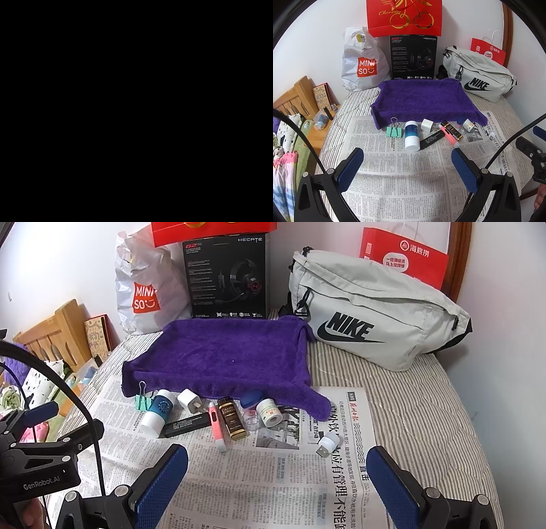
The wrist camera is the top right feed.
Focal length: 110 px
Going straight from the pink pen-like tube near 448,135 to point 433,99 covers 7 in.
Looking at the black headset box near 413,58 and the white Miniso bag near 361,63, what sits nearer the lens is the white Miniso bag.
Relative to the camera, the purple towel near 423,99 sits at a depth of 15 in.
